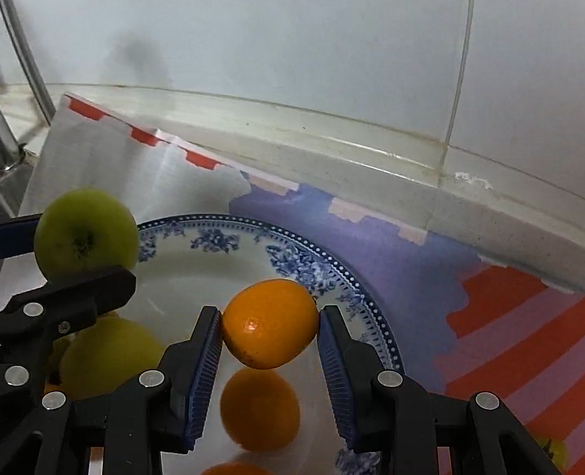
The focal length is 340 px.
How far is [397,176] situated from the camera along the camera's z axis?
181mm

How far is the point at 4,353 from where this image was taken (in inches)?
2.63

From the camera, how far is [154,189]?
21.9cm

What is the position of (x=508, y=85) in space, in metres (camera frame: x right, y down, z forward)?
(0.104, -0.070, 0.123)

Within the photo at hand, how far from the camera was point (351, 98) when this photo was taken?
17.4 centimetres

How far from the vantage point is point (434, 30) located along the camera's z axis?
12.4cm

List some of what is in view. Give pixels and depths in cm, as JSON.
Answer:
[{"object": "plate", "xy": [221, 232], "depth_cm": 19.9}, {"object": "patterned mat", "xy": [532, 330], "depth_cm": 15.1}, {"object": "orange", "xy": [270, 323], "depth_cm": 10.5}]

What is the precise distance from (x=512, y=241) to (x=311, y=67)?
0.497ft

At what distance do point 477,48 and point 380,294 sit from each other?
13.4 centimetres

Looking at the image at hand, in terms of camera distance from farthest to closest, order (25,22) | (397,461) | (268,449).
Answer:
1. (25,22)
2. (268,449)
3. (397,461)

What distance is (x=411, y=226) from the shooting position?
0.19 meters

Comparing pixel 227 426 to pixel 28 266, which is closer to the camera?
pixel 227 426

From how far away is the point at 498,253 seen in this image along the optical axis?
17.4 cm

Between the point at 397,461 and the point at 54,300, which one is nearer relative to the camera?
the point at 397,461

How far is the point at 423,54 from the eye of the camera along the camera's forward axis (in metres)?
0.14

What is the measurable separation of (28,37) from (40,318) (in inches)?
16.77

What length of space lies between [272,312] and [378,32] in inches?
5.38

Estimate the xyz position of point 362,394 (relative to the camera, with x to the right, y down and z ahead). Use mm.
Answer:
(17, 38, 73)
